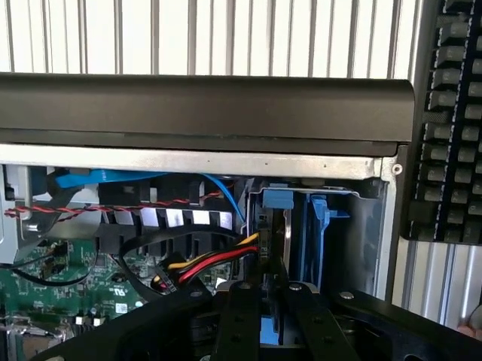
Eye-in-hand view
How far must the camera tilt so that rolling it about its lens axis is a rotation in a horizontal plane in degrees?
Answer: 8
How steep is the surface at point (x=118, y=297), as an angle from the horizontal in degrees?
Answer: 1
